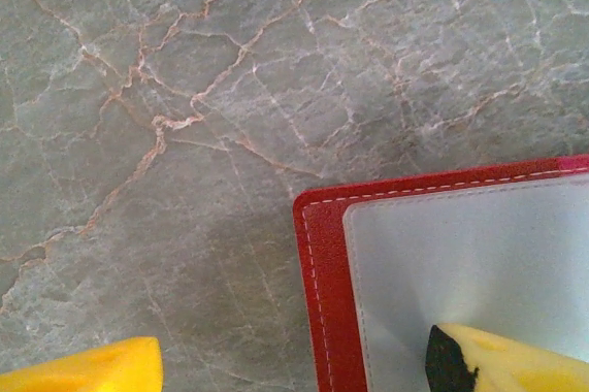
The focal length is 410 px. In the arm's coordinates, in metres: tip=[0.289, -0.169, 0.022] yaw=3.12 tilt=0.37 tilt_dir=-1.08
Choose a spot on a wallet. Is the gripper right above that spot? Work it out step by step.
Wallet: at (510, 249)
Where the gripper would land: (301, 324)
Offset right in the image ≈ 0.049 m
Offset up in the image ≈ 0.022 m
Image right, in the arm's axes = (cos(yaw), sin(yaw)) = (cos(3.12), sin(3.12)) = (-1.000, 0.022)
Image up, in the arm's axes = (-sin(yaw), cos(yaw)) = (-0.022, -1.000)
Move = offset right × image right + offset up × image up = 0.049 × (-1.000, 0.022) + 0.022 × (-0.022, -1.000) = (-0.049, -0.021) m
Goal = tip + move = (0.289, -0.169) + (-0.049, -0.021) = (0.240, -0.190) m
Distance to move = √((-0.049)² + (-0.021)²) = 0.053 m
Lined up (within 0.02 m)? 0.053 ≥ 0.02, so no
